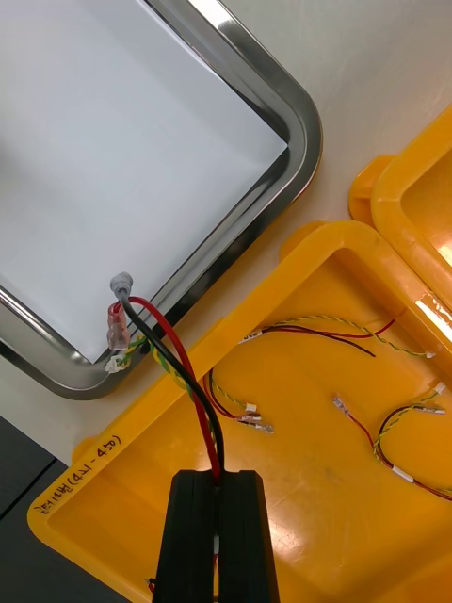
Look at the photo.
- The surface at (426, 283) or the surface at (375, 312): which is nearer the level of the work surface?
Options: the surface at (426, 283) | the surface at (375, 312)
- the surface at (375, 312)
